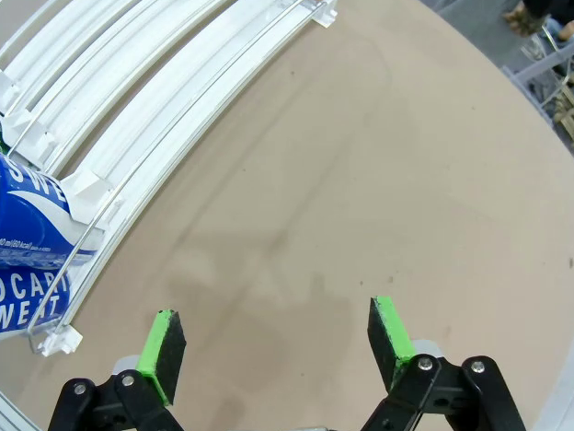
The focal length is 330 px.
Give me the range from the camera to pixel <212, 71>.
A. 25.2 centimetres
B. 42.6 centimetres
A
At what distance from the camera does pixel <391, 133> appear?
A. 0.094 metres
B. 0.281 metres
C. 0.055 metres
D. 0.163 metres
B
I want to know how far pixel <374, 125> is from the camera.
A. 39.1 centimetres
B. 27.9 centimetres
B
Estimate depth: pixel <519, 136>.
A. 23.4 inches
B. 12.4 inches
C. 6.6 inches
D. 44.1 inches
B
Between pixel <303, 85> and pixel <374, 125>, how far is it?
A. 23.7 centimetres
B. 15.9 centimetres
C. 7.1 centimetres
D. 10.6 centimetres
C
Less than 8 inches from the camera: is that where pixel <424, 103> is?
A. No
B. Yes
A
